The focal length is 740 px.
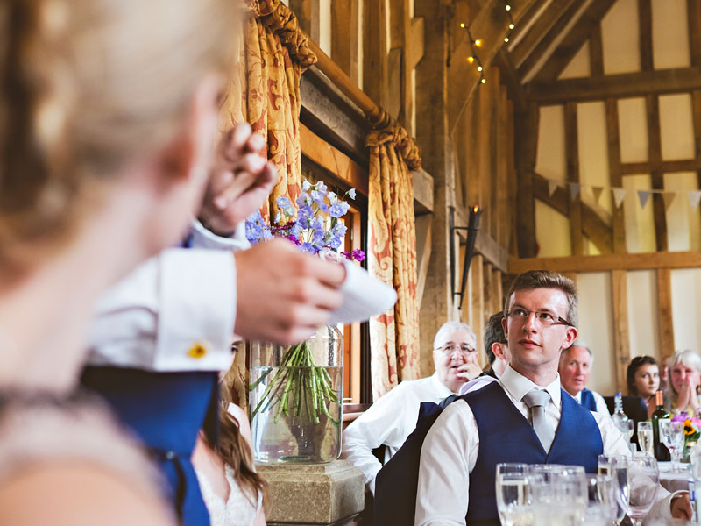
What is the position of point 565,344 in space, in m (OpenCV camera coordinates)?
(0.69, 0.26, 2.39)

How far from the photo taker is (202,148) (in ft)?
1.09

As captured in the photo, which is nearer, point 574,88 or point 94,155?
point 94,155

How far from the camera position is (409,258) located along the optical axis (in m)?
4.70

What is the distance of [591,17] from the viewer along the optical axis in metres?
9.33

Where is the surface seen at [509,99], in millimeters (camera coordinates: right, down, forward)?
(1959, -2013, 9141)

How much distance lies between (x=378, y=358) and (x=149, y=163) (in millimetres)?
3893

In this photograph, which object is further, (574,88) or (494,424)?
(574,88)

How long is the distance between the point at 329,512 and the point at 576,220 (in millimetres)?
7568

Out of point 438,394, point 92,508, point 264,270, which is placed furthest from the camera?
point 438,394

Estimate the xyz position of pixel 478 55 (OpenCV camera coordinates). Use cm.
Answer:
(100, -161, 578)

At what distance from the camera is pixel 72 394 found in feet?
0.99

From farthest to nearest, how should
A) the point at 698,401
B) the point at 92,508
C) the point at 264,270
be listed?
the point at 698,401
the point at 264,270
the point at 92,508

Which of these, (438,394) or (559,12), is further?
(559,12)

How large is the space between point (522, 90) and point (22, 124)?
9.39m

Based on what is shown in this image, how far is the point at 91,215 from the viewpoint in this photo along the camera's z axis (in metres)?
0.29

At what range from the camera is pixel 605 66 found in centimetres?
923

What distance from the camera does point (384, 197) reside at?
14.2 ft

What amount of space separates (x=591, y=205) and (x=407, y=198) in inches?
193

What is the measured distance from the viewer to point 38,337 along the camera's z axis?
293 mm

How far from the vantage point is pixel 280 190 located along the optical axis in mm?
2775

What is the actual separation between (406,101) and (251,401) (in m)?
3.60

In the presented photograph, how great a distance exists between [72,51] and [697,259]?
8896 millimetres
